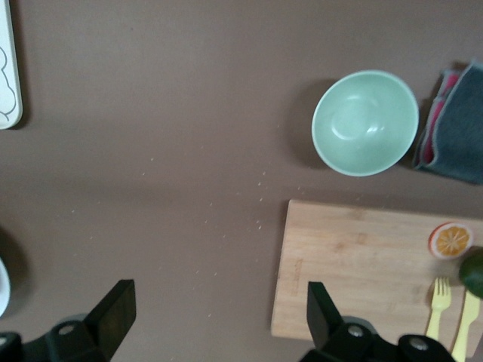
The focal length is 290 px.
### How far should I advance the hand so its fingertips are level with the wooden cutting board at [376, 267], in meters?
0.257 meters

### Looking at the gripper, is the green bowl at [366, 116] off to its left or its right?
right

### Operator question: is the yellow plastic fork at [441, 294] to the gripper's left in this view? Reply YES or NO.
NO

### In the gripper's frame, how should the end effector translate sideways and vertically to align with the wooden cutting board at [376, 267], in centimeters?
right: 21.1 centimeters, down: 9.8 centimeters

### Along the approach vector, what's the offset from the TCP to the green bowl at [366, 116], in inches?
8.6 inches

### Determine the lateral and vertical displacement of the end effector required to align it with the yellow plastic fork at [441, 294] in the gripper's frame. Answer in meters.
right: 0.307 meters, down: 0.137 meters

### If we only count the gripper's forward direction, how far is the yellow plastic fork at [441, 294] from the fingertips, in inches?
9.8 inches

